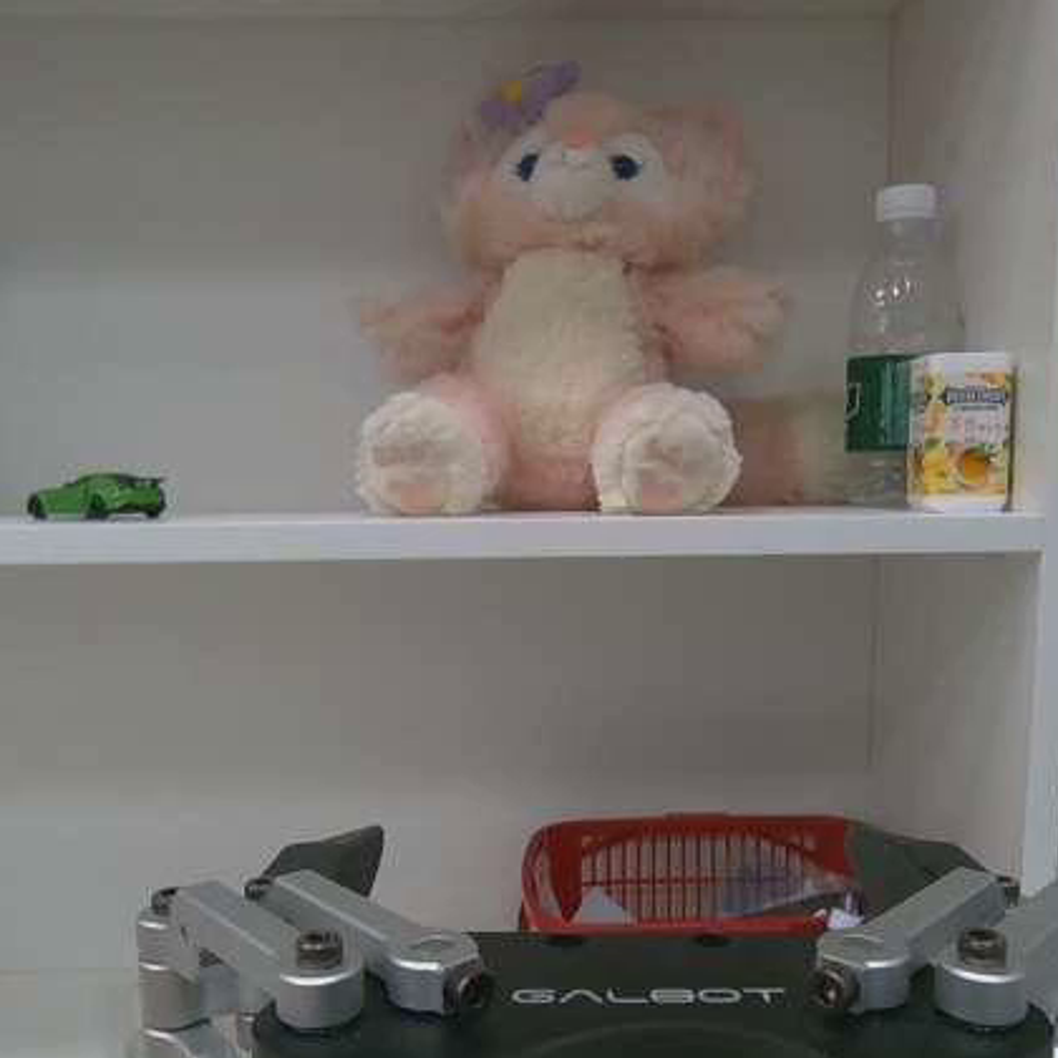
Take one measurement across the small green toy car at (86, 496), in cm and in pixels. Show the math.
Real size ≈ 7.5 cm
Endpoints: (31, 496), (164, 496)
Size in the image = 164 − 31 = 133 px
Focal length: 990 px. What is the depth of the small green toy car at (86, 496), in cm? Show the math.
Depth = focal length × real size / size in the image = 990 × 7.5 / 133 = 55.8 cm
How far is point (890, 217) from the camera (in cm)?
55.1
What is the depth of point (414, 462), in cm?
49.4
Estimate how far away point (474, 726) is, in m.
0.723
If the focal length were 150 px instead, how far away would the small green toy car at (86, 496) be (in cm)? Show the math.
Depth = focal length × real size / size in the image = 150 × 7.5 / 133 = 8.5 cm
